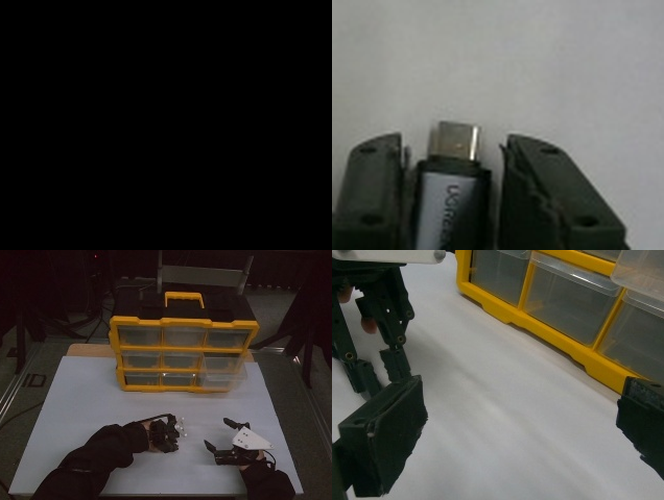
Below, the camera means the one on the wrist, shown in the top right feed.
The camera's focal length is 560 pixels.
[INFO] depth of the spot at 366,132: 110 mm
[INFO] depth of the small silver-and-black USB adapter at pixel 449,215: 92 mm
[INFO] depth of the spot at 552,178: 83 mm
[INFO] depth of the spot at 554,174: 85 mm
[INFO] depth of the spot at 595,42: 122 mm
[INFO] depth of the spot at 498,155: 113 mm
